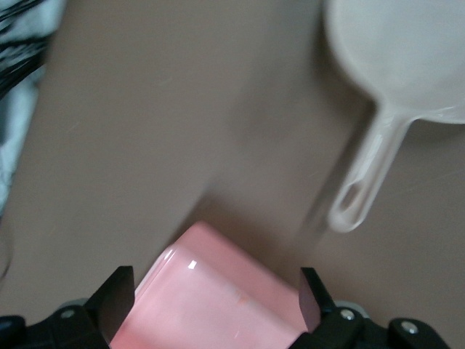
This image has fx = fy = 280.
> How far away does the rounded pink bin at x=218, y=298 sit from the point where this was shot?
around 40.7 cm
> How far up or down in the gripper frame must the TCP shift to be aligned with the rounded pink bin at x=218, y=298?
down by 13.4 cm
